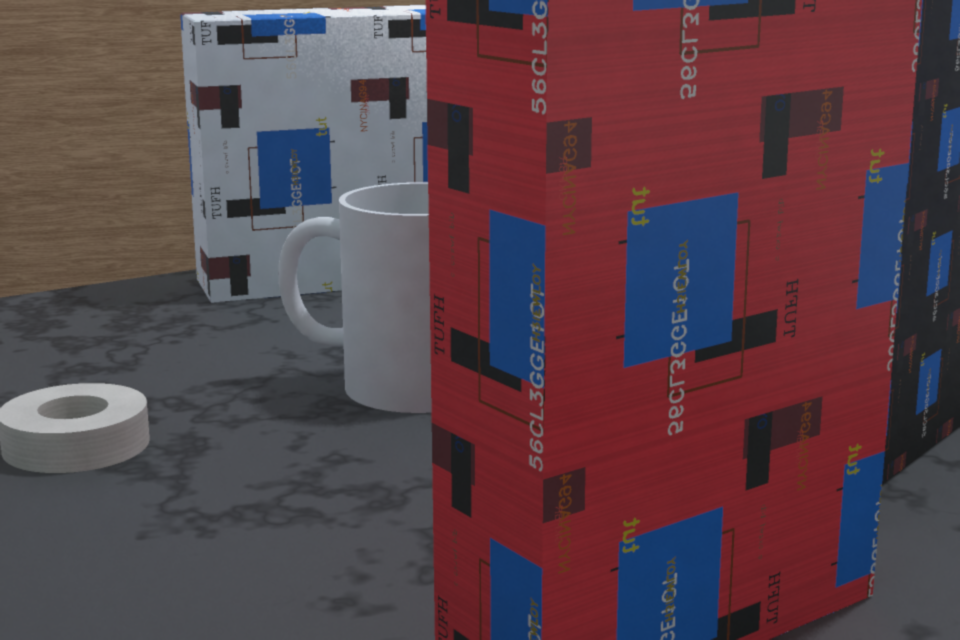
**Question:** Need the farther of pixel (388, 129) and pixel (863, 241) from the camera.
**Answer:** pixel (388, 129)

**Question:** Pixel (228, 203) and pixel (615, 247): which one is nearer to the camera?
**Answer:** pixel (615, 247)

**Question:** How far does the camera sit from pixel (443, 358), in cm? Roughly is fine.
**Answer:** around 45 cm

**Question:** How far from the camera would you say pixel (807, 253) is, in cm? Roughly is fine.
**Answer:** around 46 cm

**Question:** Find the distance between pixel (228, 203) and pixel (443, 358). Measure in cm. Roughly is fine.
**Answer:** around 47 cm

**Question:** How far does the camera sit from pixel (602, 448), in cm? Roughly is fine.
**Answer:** around 43 cm

